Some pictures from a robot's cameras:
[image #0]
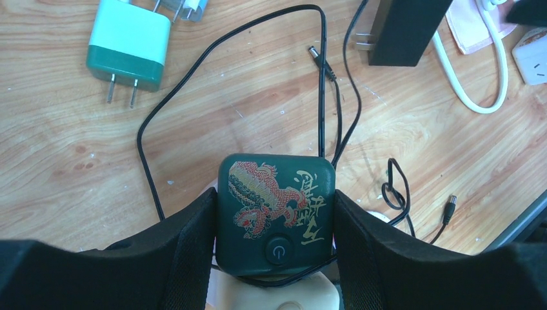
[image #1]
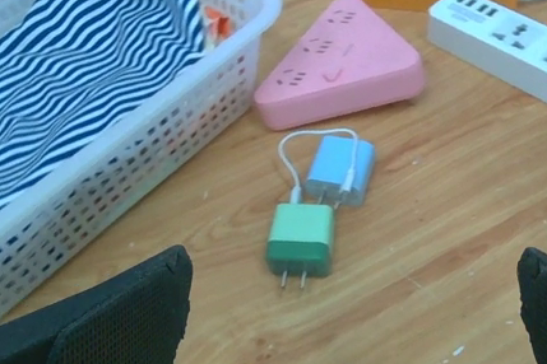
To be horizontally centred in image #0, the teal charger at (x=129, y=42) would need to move right.
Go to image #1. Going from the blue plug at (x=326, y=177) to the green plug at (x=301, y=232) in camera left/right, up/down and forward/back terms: 1.6 cm to the left, 3.7 cm down and 2.5 cm back.
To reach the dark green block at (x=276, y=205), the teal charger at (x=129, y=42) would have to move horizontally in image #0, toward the right.
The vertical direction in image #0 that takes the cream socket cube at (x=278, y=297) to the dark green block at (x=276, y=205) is up.
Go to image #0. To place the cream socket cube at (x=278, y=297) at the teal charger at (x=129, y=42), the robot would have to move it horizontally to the left in the image.
